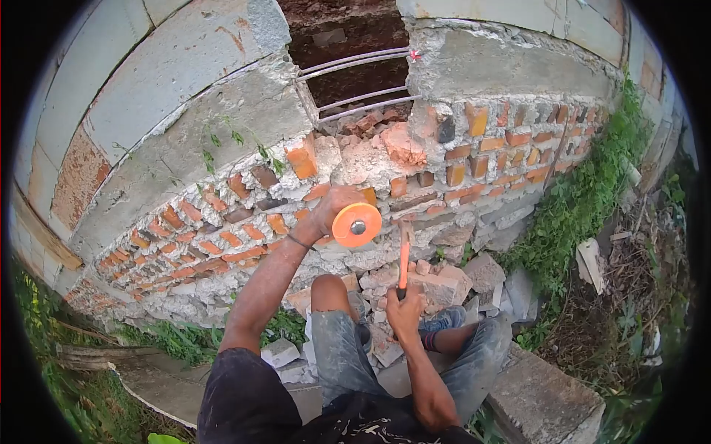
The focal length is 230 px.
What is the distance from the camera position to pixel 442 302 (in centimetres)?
90.1

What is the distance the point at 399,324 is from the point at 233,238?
515mm

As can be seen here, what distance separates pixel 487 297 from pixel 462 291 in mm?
331

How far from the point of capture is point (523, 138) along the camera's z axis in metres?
0.492

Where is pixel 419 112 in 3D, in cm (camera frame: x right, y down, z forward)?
(14.3, -27.4, 47.6)

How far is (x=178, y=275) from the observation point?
0.720 metres

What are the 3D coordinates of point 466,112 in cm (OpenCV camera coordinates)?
(24.5, -26.3, 42.7)

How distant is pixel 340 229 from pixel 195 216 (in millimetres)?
432

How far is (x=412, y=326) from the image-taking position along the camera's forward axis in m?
0.412

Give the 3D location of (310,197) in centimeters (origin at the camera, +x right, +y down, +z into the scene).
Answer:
(-11.3, -7.3, 52.4)

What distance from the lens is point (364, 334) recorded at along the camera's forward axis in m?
0.806

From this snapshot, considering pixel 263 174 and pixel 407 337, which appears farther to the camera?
pixel 263 174

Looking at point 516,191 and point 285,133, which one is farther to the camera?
point 516,191

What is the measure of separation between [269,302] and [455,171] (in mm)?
541

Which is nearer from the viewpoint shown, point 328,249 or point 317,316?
point 317,316

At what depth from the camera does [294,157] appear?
1.398 ft

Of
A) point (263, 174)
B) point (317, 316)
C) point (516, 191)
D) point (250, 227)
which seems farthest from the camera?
point (516, 191)

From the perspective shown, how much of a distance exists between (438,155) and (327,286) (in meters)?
0.409

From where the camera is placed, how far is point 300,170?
17.99 inches

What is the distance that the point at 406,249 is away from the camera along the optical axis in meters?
0.426

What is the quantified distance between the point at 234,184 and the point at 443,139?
1.588 feet

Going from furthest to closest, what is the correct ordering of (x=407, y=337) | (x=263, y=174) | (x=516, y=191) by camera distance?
(x=516, y=191) → (x=263, y=174) → (x=407, y=337)

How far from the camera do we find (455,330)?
0.571 metres
